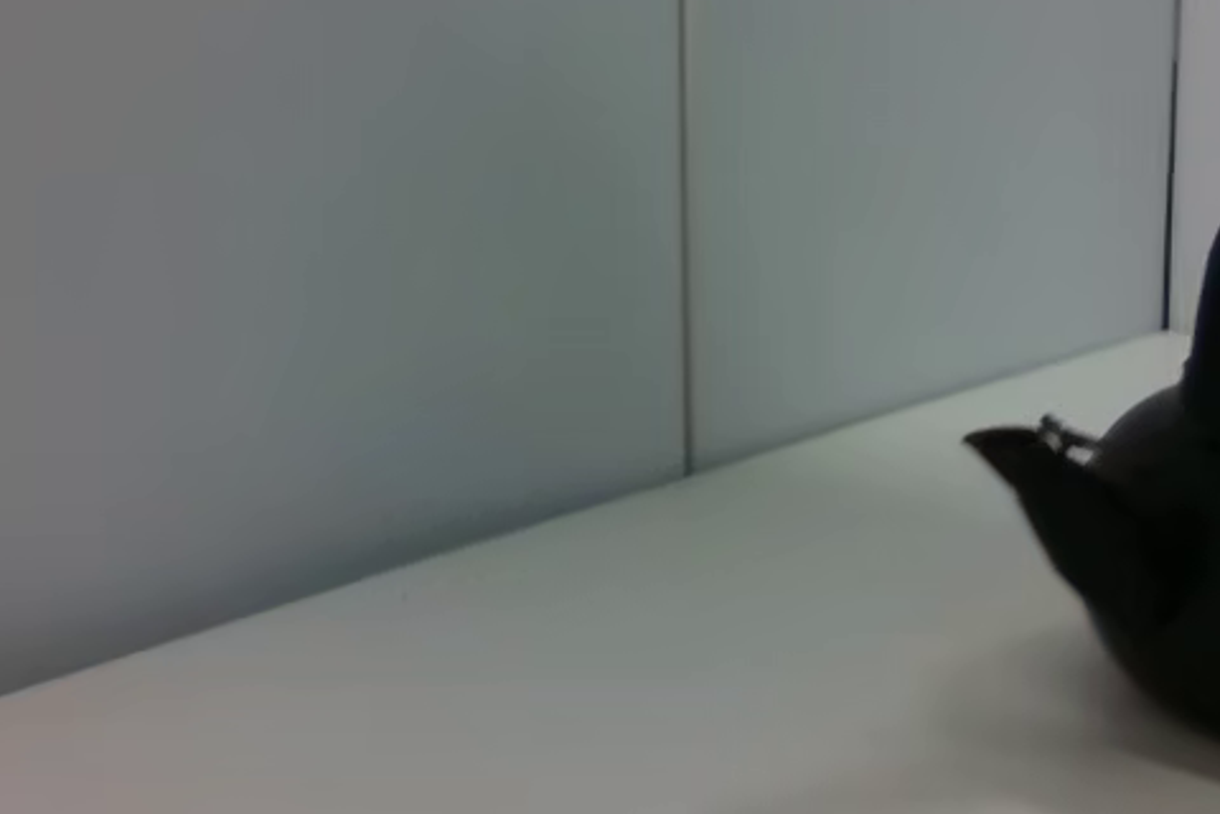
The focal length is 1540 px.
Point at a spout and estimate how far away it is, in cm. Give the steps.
Position in the image: (1096, 538)
Edge pixels: (1011, 427), (1159, 624)
Apparent span = sqrt((1159 - 1011)**2 + (624 - 427)**2) = 246 px
Physical span ~ 6.5 cm
Distance from the camera = focal length * physical span / apparent span = 1540 * 6.5 / 246 = 40.7 cm
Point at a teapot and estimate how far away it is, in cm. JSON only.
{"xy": [1188, 522], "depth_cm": 38.5}
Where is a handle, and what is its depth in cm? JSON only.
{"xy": [1211, 390], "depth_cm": 39.6}
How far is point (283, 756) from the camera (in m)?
0.419
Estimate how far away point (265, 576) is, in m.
0.531
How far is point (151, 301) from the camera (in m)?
0.491
